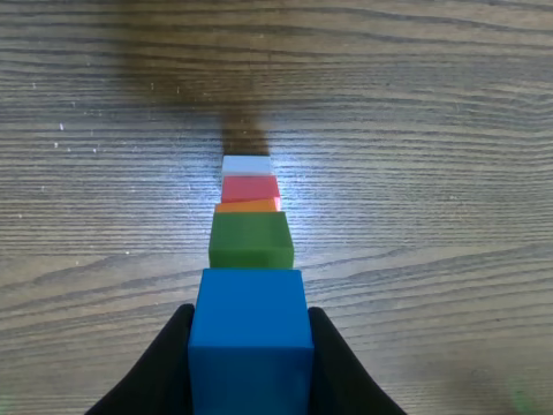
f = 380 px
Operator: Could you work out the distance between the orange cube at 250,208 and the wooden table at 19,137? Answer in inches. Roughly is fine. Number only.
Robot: 6
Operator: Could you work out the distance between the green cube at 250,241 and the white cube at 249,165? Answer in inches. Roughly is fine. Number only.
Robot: 3
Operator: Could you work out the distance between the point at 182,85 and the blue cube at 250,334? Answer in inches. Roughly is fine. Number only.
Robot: 6
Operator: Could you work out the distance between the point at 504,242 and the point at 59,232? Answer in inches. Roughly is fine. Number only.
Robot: 11
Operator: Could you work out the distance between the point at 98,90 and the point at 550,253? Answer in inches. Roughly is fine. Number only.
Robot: 11
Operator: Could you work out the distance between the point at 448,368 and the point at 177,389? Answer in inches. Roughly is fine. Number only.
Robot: 11
